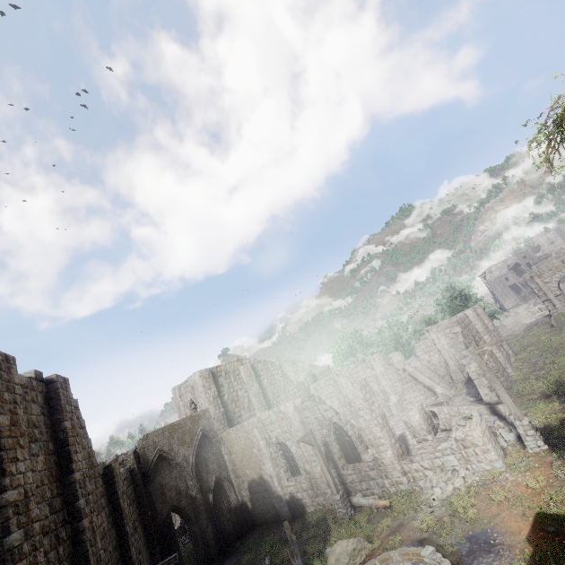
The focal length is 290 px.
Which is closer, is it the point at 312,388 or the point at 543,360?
the point at 543,360

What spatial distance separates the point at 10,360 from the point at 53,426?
3.88 meters

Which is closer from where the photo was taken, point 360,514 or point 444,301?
point 360,514

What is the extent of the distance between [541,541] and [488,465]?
4.53 metres

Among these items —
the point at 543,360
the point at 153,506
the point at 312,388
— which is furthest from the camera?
the point at 312,388

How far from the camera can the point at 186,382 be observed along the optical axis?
1151 inches

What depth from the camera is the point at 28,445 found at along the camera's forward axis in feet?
31.2

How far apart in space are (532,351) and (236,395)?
94.0 feet

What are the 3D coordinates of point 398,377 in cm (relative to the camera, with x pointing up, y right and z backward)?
(-985, 1196, -2962)

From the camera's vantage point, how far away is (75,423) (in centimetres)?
1252

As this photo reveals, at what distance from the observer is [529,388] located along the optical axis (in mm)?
18897

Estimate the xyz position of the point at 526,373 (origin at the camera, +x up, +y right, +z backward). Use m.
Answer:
(-7.04, 18.70, -22.07)

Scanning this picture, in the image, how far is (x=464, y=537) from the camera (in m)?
10.1

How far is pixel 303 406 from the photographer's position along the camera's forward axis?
64.7 feet

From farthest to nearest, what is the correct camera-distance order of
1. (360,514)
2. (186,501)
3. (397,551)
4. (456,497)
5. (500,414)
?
(186,501) > (500,414) > (360,514) > (456,497) > (397,551)

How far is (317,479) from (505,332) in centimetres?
4752

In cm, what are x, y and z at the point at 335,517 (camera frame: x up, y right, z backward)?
(-1371, 309, -1661)

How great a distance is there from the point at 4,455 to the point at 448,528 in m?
14.9

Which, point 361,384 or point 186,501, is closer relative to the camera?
point 361,384

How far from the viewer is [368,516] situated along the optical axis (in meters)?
14.7

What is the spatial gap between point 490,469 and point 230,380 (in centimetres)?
2232

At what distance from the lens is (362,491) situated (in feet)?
56.0

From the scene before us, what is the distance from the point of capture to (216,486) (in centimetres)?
2339
